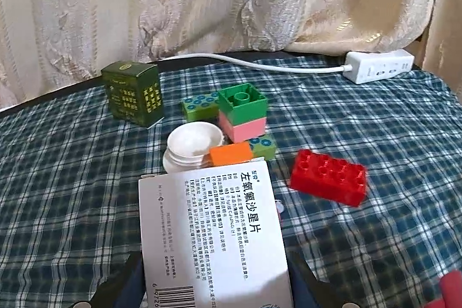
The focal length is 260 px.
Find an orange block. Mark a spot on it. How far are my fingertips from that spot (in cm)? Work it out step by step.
Where the fingertips would meet: at (214, 255), depth ≈ 13.1 cm
Orange block: at (232, 154), depth ≈ 19.7 cm
Ahead = object depth - fingertip depth = 19.7 - 13.1 = 6.6 cm
Right of the fingertips ≈ 1.3 cm
Down from the fingertips ≈ -6.0 cm
Straight-line distance = √(ahead² + right² + down²) = √(6.6² + 1.3² + (-6.0)²) = 9.0 cm
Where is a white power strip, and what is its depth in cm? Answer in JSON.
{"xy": [368, 67], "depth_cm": 31.4}
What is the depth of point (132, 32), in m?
0.337
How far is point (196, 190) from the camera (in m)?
0.117
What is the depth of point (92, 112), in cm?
31.4
